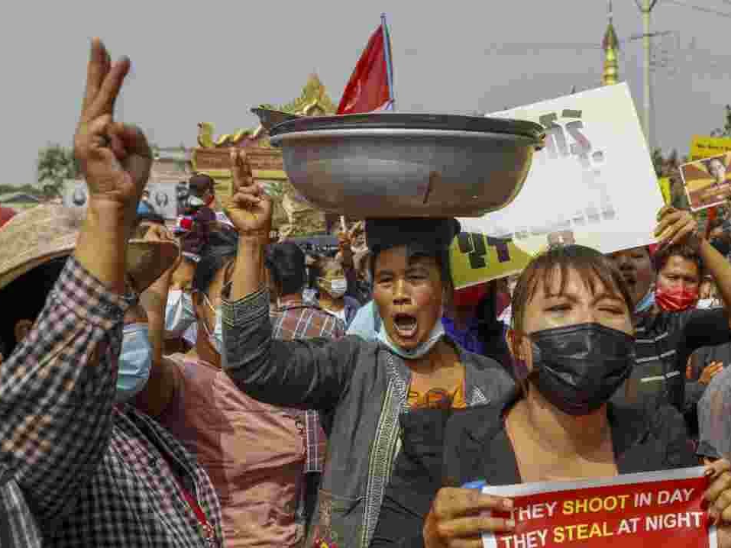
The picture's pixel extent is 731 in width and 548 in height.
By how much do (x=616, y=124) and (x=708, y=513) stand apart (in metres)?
2.16

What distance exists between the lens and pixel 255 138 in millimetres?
30761

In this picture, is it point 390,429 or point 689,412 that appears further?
point 689,412

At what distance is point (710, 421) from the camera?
145 inches

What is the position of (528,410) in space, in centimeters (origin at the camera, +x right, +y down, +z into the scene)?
(42, 35, 230)

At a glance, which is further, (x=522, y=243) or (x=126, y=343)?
(x=522, y=243)

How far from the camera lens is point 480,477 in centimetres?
217

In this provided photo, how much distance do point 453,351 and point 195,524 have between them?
1376 millimetres

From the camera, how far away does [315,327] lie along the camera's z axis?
4477 millimetres

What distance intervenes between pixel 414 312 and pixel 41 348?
5.75 feet

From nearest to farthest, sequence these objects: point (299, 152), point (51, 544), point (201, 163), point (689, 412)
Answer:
point (51, 544) → point (299, 152) → point (689, 412) → point (201, 163)

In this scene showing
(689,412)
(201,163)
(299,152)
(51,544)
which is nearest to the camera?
(51,544)

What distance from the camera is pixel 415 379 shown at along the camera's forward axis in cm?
307

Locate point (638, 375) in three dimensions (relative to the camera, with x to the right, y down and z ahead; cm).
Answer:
(112, 42, 366)

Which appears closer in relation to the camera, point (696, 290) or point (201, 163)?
point (696, 290)

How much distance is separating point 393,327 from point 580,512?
1.19 metres

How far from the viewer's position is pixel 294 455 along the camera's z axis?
3823 millimetres

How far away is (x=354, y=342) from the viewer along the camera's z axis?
305cm

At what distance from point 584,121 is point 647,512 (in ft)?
7.22

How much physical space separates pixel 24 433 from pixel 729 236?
45.7 ft

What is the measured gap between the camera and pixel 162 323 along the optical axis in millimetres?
3395

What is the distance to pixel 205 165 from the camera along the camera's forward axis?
25717mm

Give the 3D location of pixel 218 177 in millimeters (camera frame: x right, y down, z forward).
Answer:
(-4219, -2780, 25669)
